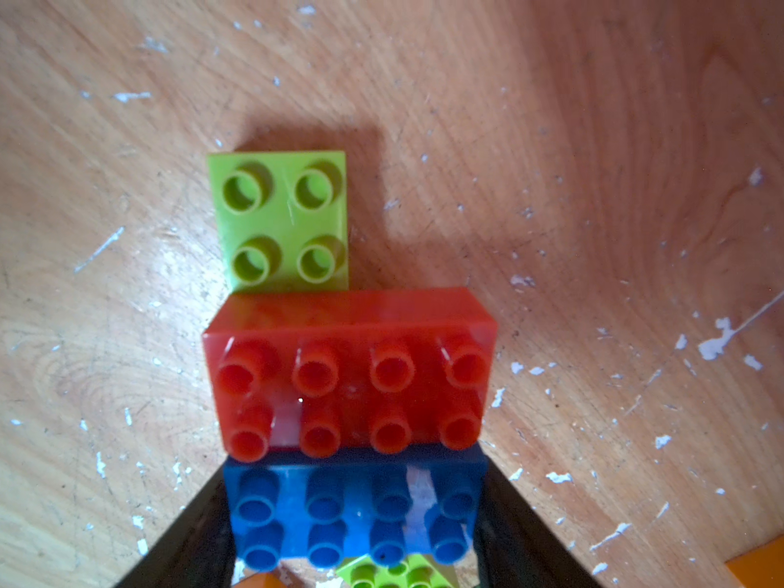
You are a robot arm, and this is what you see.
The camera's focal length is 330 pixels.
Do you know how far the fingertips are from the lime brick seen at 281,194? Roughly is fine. roughly 3in
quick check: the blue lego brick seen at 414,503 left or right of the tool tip right
